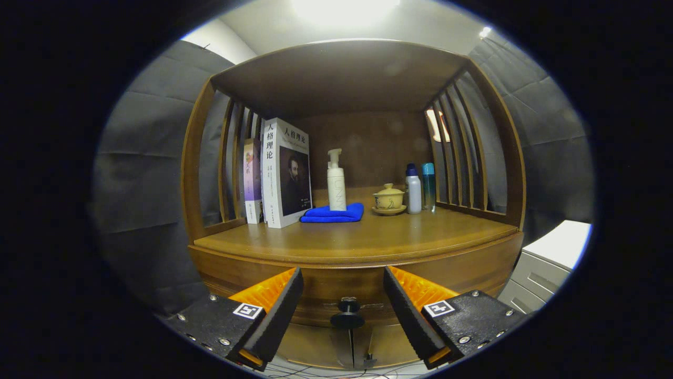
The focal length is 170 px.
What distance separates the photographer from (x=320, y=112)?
50.1 centimetres

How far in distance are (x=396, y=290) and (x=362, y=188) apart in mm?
440

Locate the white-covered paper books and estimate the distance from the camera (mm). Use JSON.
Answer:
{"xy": [285, 173], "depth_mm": 362}

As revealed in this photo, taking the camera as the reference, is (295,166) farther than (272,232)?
Yes

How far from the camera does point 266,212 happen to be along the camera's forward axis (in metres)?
0.340

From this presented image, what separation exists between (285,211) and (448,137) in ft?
1.512

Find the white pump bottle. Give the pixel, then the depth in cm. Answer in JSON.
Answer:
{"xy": [336, 181], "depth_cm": 42.4}

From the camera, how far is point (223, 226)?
0.972ft

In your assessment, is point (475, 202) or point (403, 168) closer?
point (475, 202)

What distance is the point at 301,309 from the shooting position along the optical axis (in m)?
0.180

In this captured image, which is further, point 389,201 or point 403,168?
point 403,168

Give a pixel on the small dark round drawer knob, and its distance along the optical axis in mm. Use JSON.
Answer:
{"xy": [347, 314], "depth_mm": 138}

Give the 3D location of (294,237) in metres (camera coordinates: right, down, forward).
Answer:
(-0.078, 0.078, 0.273)

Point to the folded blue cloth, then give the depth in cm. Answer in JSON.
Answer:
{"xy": [333, 213], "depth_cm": 38.0}

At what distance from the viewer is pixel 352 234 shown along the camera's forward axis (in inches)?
10.83

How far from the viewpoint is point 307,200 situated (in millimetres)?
460

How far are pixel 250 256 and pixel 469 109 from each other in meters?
0.488

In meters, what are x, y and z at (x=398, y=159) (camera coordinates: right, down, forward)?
(0.182, -0.136, 0.515)

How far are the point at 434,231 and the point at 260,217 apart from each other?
1.237ft

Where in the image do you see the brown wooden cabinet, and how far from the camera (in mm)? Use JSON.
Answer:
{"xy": [357, 284], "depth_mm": 172}

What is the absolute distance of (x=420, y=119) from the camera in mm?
493

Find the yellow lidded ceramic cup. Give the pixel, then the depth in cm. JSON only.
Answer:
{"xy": [389, 199], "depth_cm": 39.3}

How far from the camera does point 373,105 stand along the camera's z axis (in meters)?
0.458
